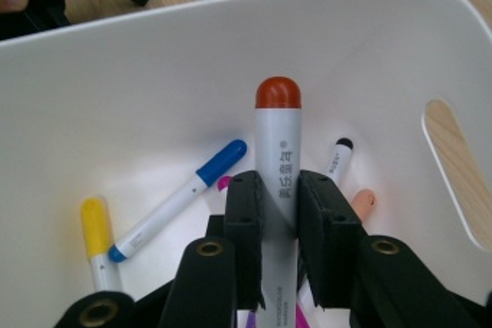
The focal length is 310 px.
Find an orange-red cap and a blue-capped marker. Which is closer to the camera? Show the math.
Orange-red cap: pixel (277, 96), depth ~ 9.8 cm
Blue-capped marker: pixel (227, 158), depth ~ 24.9 cm
Compare the depths: 9.8 < 24.9
Closer: orange-red cap
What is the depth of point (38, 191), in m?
0.205
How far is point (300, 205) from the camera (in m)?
0.103
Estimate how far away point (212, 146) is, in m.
0.256
